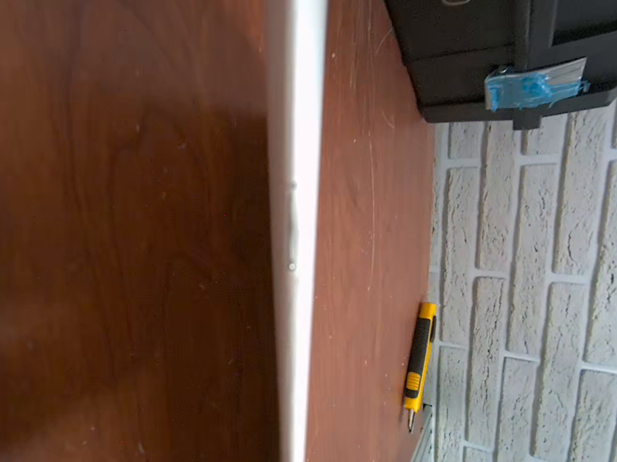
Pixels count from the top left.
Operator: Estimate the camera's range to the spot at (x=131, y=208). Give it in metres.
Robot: 0.117 metres
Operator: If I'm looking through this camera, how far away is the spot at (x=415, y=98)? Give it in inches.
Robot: 16.3 inches
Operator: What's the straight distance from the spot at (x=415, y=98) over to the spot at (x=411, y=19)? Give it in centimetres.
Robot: 10.2 centimetres
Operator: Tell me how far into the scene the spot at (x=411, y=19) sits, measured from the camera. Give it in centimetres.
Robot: 31.9 centimetres
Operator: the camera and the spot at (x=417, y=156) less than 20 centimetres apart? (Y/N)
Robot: N
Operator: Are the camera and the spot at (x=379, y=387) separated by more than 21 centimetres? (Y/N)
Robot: Y
